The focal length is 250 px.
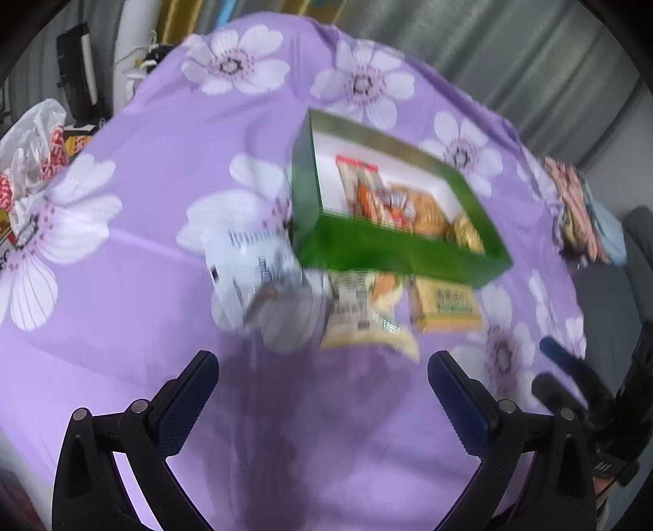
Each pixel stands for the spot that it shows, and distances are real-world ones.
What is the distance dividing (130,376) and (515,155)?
833 mm

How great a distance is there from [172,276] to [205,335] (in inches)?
2.15

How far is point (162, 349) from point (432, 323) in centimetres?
23.0

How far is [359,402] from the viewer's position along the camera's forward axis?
0.17m

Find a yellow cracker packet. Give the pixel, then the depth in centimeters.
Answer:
[447,304], 24.3 centimeters

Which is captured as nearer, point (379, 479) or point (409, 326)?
point (379, 479)

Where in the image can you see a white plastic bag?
(33, 151)

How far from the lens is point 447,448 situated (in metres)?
0.17

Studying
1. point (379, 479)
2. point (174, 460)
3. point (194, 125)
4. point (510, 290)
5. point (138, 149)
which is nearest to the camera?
point (174, 460)

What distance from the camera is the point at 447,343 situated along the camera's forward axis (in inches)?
9.32

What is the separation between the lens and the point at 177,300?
0.526ft

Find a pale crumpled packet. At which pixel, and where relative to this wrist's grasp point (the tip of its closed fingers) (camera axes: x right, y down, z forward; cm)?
(363, 311), offset (2.8, -1.2, 4.5)

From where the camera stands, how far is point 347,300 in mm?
180

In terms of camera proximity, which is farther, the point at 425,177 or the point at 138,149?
the point at 425,177

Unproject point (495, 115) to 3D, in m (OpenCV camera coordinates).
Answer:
(0.412, -0.395, 0.404)

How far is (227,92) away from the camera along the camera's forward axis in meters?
0.34

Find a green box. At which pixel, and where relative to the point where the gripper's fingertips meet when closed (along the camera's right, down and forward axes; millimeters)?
(392, 249), offset (58, -60, 75)

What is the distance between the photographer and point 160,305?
153mm

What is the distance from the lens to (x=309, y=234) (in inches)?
7.11

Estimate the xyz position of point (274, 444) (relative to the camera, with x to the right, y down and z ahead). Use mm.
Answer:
(-32, 106, 135)

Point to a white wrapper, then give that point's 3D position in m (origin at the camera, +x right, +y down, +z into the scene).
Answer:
[253,262], at (-0.046, -0.011, 0.158)

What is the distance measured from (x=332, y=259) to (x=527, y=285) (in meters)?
0.45
